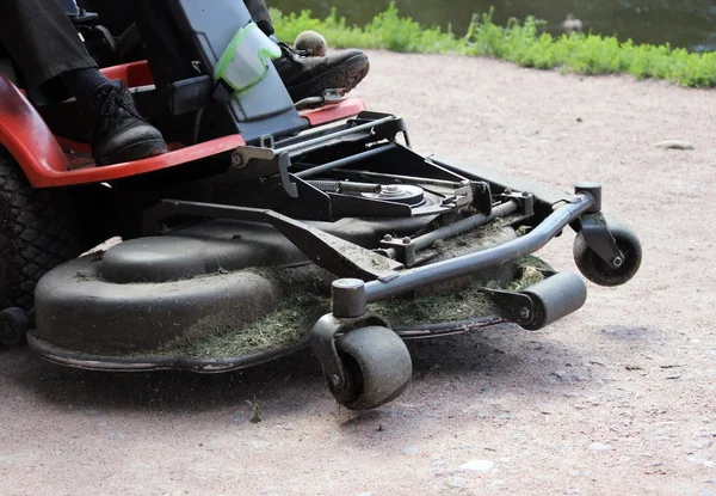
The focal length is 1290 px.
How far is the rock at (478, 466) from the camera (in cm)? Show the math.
Opposite edges: (460, 465), (493, 467)
Physical size ≈ 7.5 cm
Apparent size = √((493 − 460)² + (467 − 465)²) = 33 px
Depth = focal length × physical size ÷ apparent size = 1290 × 7.5 ÷ 33 = 293.2 cm
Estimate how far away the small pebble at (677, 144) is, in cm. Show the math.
Opposite edges: (655, 144), (694, 146)
Physical size ≈ 19.3 cm
Apparent size = √((694 − 655)² + (146 − 144)²) = 39 px
Depth = focal length × physical size ÷ apparent size = 1290 × 19.3 ÷ 39 = 638.4 cm
